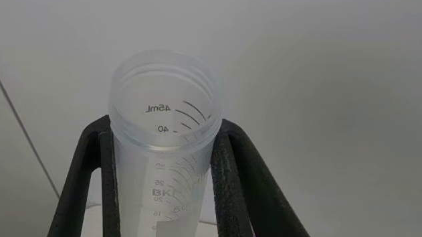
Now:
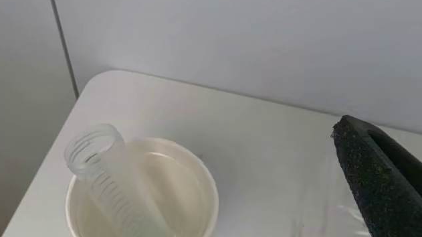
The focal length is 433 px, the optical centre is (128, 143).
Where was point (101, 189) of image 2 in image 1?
out of view
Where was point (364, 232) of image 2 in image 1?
out of view
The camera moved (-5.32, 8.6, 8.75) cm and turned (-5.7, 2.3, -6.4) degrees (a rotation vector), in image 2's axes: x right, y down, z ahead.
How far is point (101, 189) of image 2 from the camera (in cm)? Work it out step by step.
Match in image 1: out of view, so can't triangulate
Depth by eye ≈ 26.1 cm
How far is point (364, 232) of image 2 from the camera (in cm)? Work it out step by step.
Match in image 1: out of view, so can't triangulate
Depth by eye ≈ 23.4 cm
